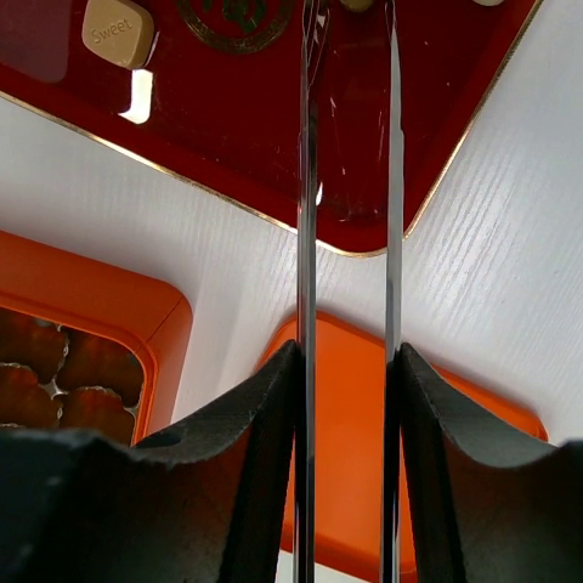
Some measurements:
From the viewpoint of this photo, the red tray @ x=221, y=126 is 23 centimeters away.
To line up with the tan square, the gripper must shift left.
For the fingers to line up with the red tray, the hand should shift 6 centimeters to the left.
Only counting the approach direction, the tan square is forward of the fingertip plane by 13 centimeters.
